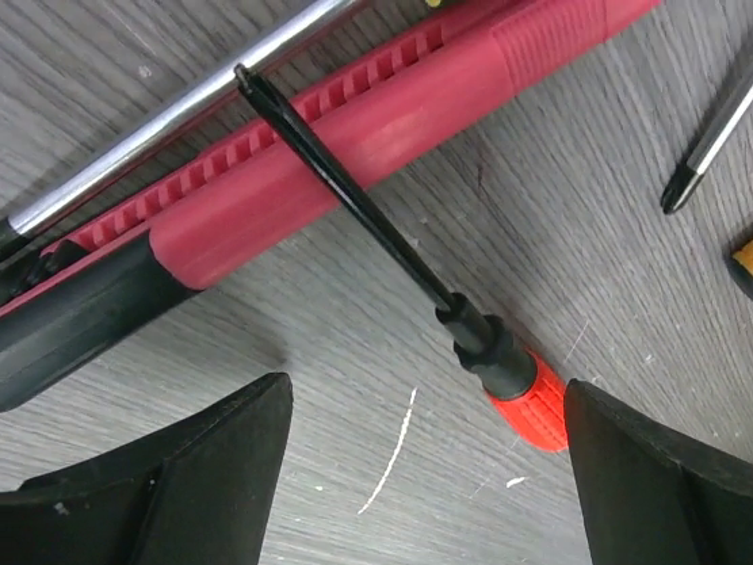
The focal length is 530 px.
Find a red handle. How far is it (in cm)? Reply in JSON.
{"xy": [534, 413], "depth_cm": 16.1}
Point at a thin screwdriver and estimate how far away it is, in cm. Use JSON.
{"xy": [522, 385], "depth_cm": 14.9}
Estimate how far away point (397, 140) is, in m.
0.089
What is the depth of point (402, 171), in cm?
11.9
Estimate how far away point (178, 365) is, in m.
0.139
